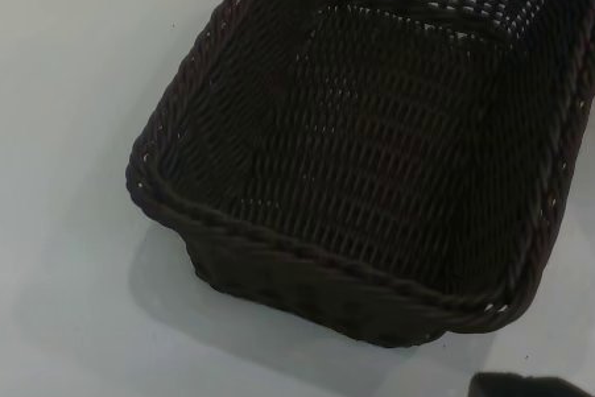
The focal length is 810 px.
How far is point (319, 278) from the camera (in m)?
0.362
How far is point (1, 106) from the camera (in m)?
0.560
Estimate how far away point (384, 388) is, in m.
0.441
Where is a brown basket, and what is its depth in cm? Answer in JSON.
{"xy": [358, 148], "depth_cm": 51.1}
